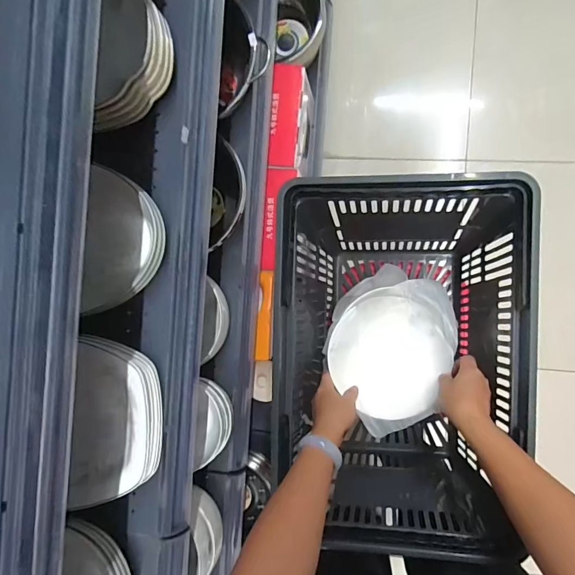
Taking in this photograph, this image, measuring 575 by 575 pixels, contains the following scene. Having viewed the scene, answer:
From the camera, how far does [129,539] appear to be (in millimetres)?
540

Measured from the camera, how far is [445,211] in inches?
21.09

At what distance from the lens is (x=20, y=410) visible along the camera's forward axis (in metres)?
0.33

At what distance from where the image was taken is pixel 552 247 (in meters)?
1.39

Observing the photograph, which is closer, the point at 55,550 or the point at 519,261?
the point at 55,550

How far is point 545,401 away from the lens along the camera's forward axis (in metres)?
1.29

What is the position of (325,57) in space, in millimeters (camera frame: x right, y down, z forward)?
(108, -594, 1085)

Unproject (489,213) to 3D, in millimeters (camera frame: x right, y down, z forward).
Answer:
(312, -112, 582)

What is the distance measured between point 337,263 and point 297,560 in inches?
19.54

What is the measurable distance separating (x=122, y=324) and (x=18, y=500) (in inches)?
10.49

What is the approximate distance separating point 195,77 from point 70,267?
35.0cm

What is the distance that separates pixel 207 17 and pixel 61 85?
320 millimetres

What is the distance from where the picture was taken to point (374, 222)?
1.943 feet

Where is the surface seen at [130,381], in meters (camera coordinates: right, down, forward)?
(-0.193, 0.121, 0.510)

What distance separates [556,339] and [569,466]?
48.4cm

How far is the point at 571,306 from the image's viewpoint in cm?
135.8

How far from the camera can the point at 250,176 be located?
796mm

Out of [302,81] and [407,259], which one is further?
[302,81]

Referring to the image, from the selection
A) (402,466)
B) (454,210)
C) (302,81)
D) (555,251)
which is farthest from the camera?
(555,251)

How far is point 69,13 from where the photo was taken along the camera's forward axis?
1.193 ft

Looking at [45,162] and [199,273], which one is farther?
[199,273]

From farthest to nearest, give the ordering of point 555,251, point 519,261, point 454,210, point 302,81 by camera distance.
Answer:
1. point 555,251
2. point 302,81
3. point 454,210
4. point 519,261

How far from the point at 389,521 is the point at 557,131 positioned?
1.80 meters
